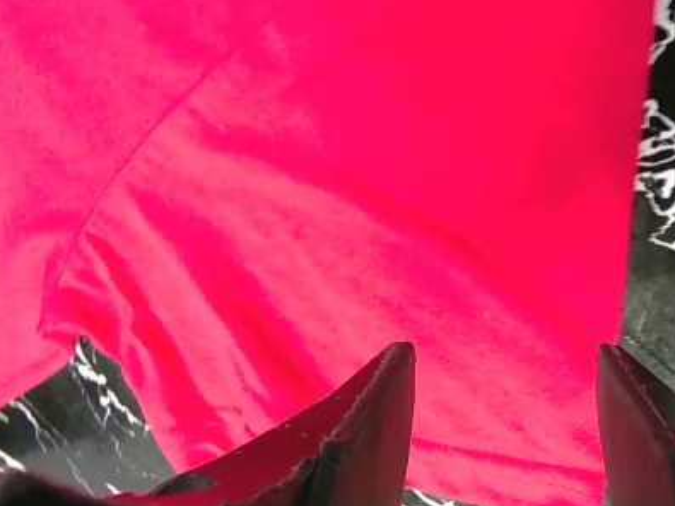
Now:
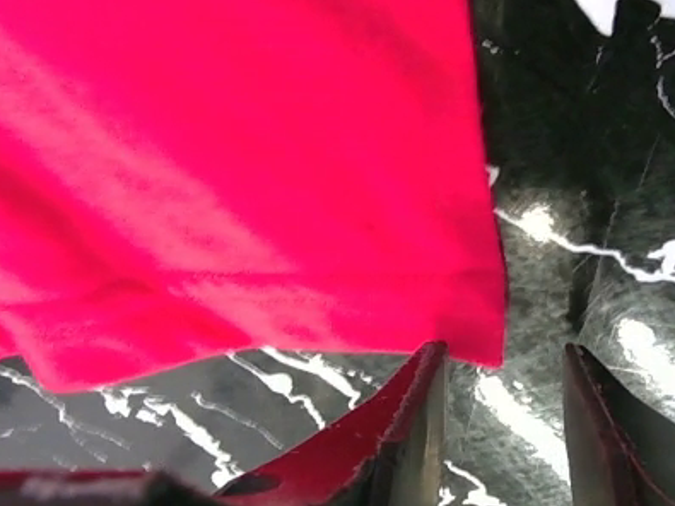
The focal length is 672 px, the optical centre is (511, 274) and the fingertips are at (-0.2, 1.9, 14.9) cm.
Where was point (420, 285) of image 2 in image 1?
[543, 470]
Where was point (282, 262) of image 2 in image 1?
[449, 438]
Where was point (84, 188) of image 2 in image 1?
[327, 367]
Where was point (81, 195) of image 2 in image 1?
[322, 371]
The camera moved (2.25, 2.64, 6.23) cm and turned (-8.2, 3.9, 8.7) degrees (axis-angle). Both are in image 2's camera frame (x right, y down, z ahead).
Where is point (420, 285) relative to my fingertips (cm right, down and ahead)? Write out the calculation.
Match in image 1: (543, 470)
Lens distortion: small
Without the rotation = (543, 470) rotated by (8.2, -3.9, -8.7) degrees = (518, 366)
Shift in x = 518 - 420 = 98 px
Pixels from centre = 518 - 511 = 7 px
Depth = (focal length · move right - pixels from centre · move ahead) / shift = (672 · 2.25 - 7 · 6.23) / 98 = (1512 - 43.61) / 98 = 1468.39 / 98 = 15.0 cm
Right of the camera = (x - centre x) · depth / focal length = (420 - 511) · 15.0 / 672 = -2.0 cm
Down from the camera = (y - centre y) · depth / focal length = (285 - 274) · 15.0 / 672 = 0.2 cm
From the fingertips = (right, down, depth) - fingertips = (-2.0, 0.2, 15.0) - (-0.2, 1.9, 14.9) = (-1.8, -1.7, 0.1) cm
Would the fingertips close on that exact spot? maybe
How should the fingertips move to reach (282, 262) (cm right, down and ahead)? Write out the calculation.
Match in image 1: (449, 438)
Lens distortion: small
Without the rotation = (449, 438) rotated by (8.2, -3.9, -8.7) degrees = (423, 351)
Shift in x = 423 - 282 = 141 px
Pixels from centre = 423 - 511 = -88 px
Depth = (focal length · move right - pixels from centre · move ahead) / shift = (672 · 2.25 - (-88) · 6.23) / 141 = (1512 - (-548.24)) / 141 = 2060.24 / 141 = 14.6 cm
Right of the camera = (x - centre x) · depth / focal length = (282 - 511) · 14.6 / 672 = -5.0 cm
Down from the camera = (y - centre y) · depth / focal length = (262 - 274) · 14.6 / 672 = -0.3 cm
From the fingertips = (right, down, depth) - fingertips = (-5.0, -0.3, 14.6) - (-0.2, 1.9, 14.9) = (-4.8, -2.2, -0.3) cm
Would the fingertips close on that exact spot? maybe
